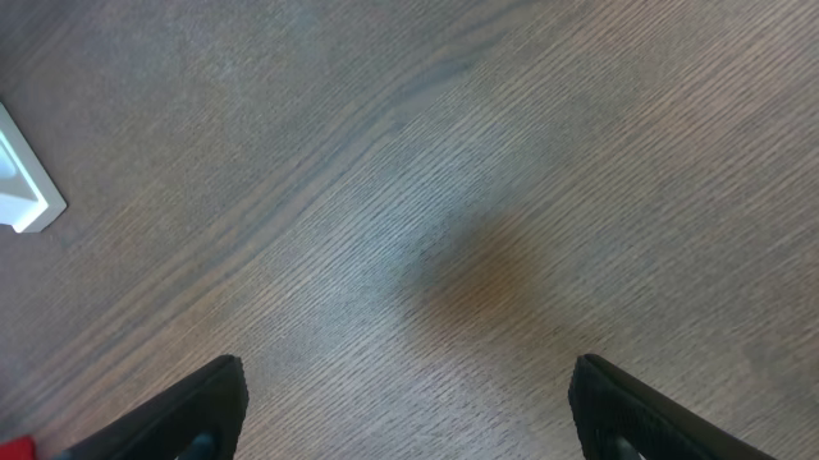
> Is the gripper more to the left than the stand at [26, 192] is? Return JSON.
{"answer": false}
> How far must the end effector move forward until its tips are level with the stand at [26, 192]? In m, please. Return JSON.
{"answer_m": 0.128}
